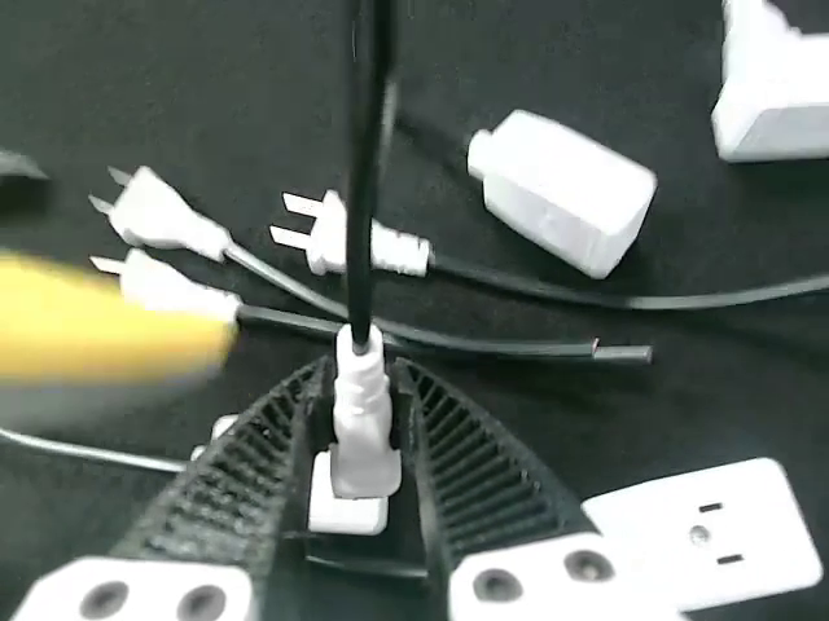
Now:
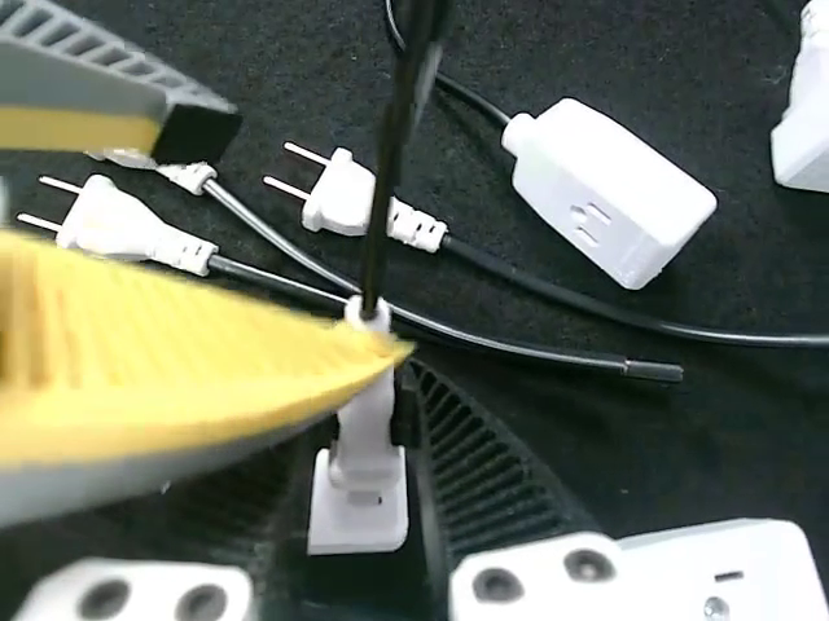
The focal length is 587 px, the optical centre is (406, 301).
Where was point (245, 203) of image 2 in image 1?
[259, 257]
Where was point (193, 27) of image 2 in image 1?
[194, 113]
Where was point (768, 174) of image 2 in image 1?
[713, 150]
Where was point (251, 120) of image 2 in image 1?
[255, 184]
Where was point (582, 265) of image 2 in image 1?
[556, 261]
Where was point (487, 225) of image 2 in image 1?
[468, 240]
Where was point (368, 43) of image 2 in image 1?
[343, 99]
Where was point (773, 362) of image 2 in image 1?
[739, 319]
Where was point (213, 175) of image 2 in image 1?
[229, 237]
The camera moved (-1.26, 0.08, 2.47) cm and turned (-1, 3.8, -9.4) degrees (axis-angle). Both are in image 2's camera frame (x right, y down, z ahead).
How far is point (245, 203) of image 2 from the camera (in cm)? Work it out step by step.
Match in image 1: (259, 257)
Lens distortion: small
Corrected for the turn = (259, 257) rotated by (1, -3.8, 9.4) degrees = (227, 219)
Parallax in x = 227 - 245 = -18 px
Pixels from centre = 227 - 406 = -179 px
Depth = (focal length * move right - pixels from centre * move ahead) / parallax = (587 * (-1.26) - (-179) * 2.47) / (-18) = (-739.62 - (-442.13)) / (-18) = -297.49 / (-18) = 16.5 cm
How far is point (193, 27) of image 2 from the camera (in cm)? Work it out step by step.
Match in image 1: (194, 113)
Lens distortion: small
Corrected for the turn = (194, 113) rotated by (1, -3.8, 9.4) degrees = (183, 60)
Parallax in y = 60 - 27 = 33 px
Pixels from centre = 60 - 301 = -241 px
Depth = (focal length * move down - pixels from centre * move ahead) / parallax = (587 * 0.08 - (-241) * 2.47) / 33 = (46.96 - (-595.27)) / 33 = 642.23 / 33 = 19.5 cm
